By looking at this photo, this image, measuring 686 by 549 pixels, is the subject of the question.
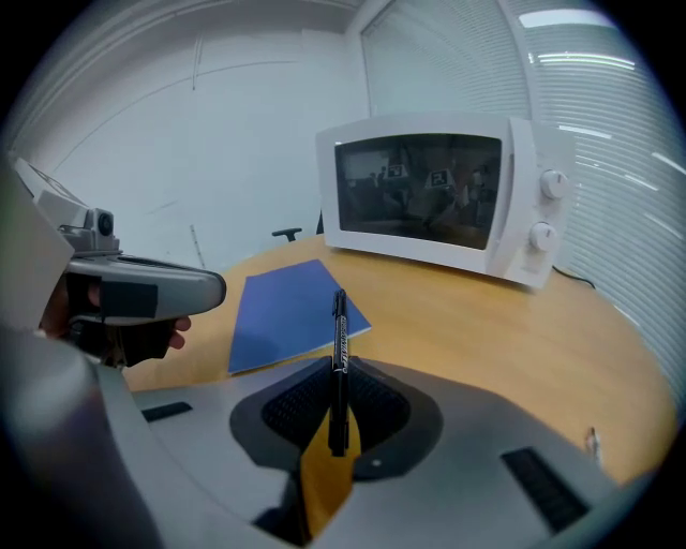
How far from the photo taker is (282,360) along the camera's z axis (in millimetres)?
139

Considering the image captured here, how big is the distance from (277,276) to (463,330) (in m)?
0.30

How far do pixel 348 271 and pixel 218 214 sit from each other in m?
1.41

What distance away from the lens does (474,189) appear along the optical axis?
176 millimetres

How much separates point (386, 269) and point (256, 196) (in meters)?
1.34

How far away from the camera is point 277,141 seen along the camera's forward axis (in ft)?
3.32

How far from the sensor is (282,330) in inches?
6.78

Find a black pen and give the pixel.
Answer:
[340, 355]

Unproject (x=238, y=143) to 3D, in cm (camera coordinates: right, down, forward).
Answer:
(-81.0, -104.6, 90.8)

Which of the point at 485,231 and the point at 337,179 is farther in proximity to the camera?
the point at 337,179

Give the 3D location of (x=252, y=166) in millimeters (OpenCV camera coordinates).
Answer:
(-715, -879, 1036)

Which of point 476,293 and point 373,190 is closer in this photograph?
point 476,293

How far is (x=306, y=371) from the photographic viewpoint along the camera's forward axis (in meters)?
0.09

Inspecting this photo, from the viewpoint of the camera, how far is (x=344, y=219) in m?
0.32

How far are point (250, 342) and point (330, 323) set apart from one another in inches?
3.67

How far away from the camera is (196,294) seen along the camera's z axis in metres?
0.08

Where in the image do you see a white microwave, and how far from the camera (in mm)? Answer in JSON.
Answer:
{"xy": [440, 194], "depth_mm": 207}

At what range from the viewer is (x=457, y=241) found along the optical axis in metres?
0.22

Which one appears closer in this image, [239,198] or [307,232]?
[239,198]
